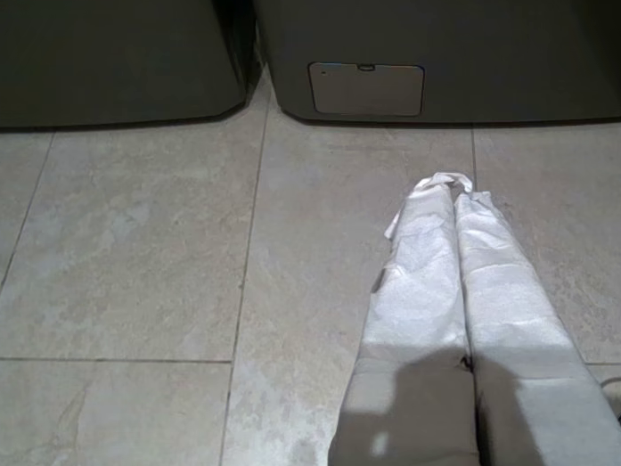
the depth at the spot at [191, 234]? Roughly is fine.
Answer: around 86 cm
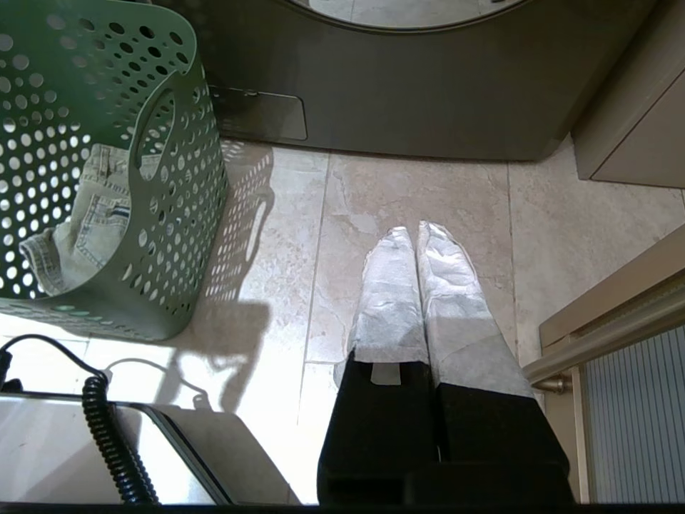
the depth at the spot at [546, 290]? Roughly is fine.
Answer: around 74 cm
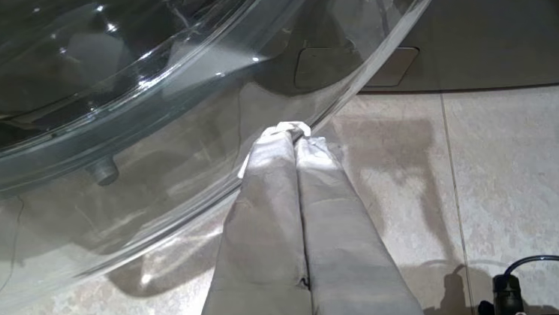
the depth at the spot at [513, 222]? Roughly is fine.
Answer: around 74 cm
